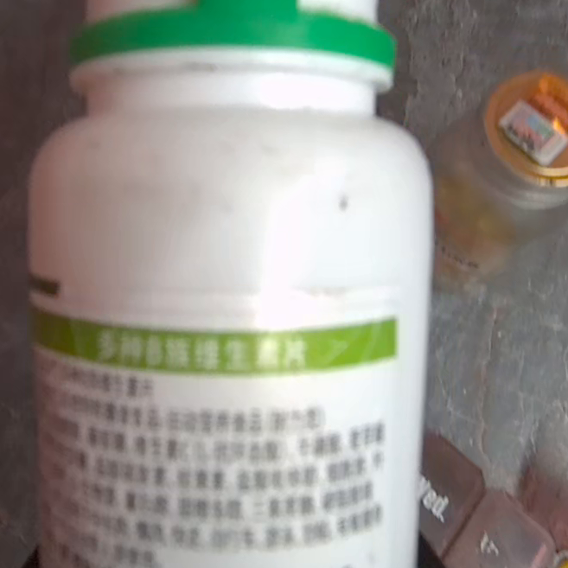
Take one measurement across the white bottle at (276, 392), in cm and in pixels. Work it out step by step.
True span ≈ 4.2 cm
Opposite edges: (36, 392), (423, 392)
Apparent span = 423 − 36 = 387 px
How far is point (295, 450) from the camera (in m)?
0.056
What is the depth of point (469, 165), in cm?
19.2
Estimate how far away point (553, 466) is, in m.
0.234
